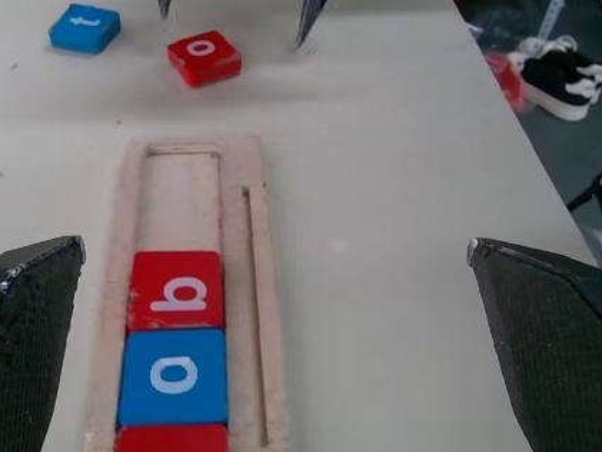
To grasp the blue block at (173, 385), what opening width is needed, in metres? Digits only.
=> 0.031
